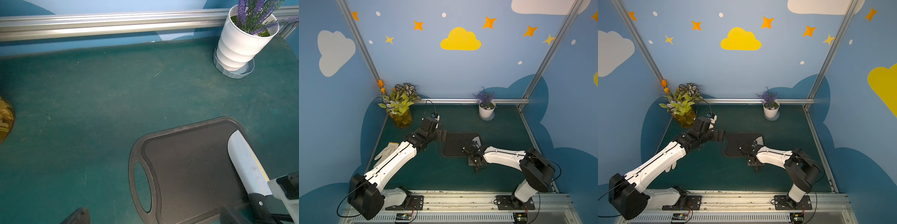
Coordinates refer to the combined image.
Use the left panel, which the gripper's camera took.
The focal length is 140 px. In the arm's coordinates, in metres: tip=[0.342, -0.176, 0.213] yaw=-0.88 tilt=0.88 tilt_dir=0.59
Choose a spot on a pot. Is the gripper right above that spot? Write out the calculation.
Pot: pixel (239, 46)
Where the gripper would land: (142, 195)
Gap right in the picture: about 0.227 m
Gap up in the picture: about 0.321 m
Picture right, in the arm's axes = (cos(yaw), sin(yaw)) = (cos(-0.88), sin(-0.88)) = (0.637, -0.771)
Picture up, in the arm's axes = (-sin(yaw), cos(yaw)) = (0.771, 0.637)
Move = gap right * picture right + gap up * picture up = 0.227 * (0.637, -0.771) + 0.321 * (0.771, 0.637) = (0.392, 0.029) m
Goal = tip + move = (0.342, -0.176) + (0.392, 0.029) = (0.734, -0.147) m
Length of the move = sqrt(0.392^2 + 0.029^2) = 0.393 m
Lined up (within 0.02 m)? 0.393 >= 0.02, so no
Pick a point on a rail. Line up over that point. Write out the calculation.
Rail: pixel (90, 23)
Where the gripper would land: (142, 195)
Gap right in the picture: about -0.146 m
Gap up in the picture: about 0.360 m
Picture right, in the arm's axes = (cos(yaw), sin(yaw)) = (cos(-0.88), sin(-0.88)) = (0.637, -0.771)
Picture up, in the arm's axes = (-sin(yaw), cos(yaw)) = (0.771, 0.637)
Move = gap right * picture right + gap up * picture up = -0.146 * (0.637, -0.771) + 0.360 * (0.771, 0.637) = (0.185, 0.342) m
Goal = tip + move = (0.342, -0.176) + (0.185, 0.342) = (0.527, 0.166) m
Length of the move = sqrt(0.185^2 + 0.342^2) = 0.389 m
Lined up to begin with (within 0.02 m)? 0.389 >= 0.02, so no
